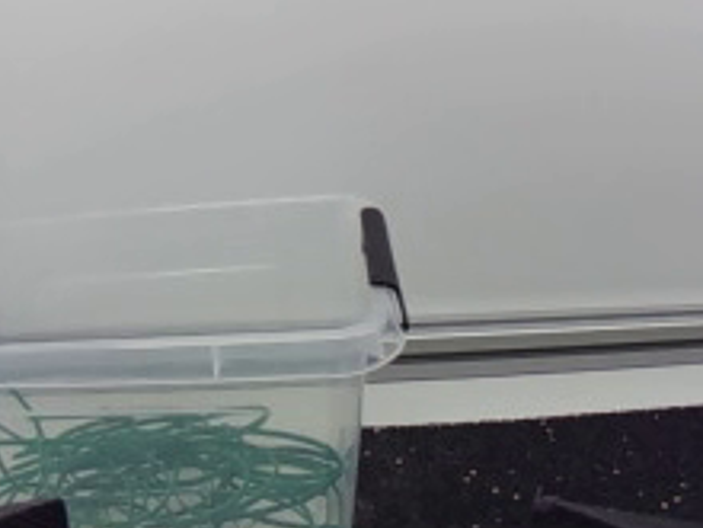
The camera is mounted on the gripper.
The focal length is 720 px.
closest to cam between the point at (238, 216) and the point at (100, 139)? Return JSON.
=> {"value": "point at (238, 216)"}
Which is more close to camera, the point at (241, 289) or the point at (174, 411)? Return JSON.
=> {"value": "point at (174, 411)"}
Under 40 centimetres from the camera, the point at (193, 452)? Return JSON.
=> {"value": true}
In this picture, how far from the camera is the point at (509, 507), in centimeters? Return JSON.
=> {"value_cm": 41.0}
